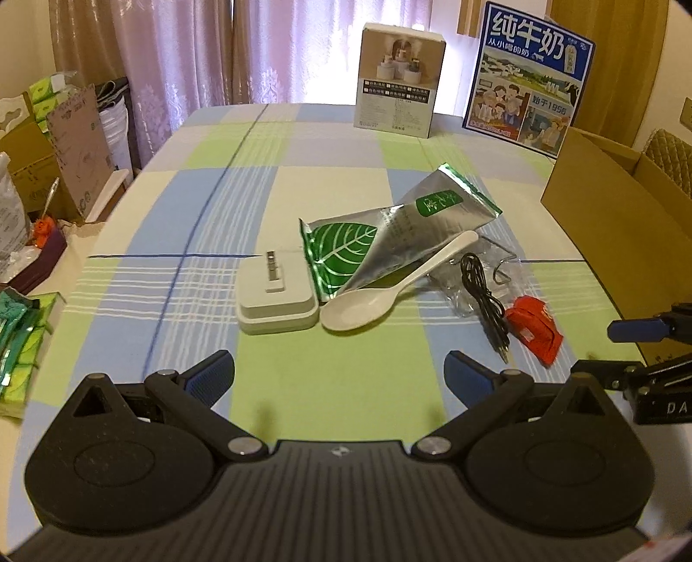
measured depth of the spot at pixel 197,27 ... 927 mm.
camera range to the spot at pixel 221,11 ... 900 mm.
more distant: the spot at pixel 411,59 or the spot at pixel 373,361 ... The spot at pixel 411,59.
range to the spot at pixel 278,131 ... 482 mm.
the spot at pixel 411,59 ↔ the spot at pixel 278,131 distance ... 242 mm.
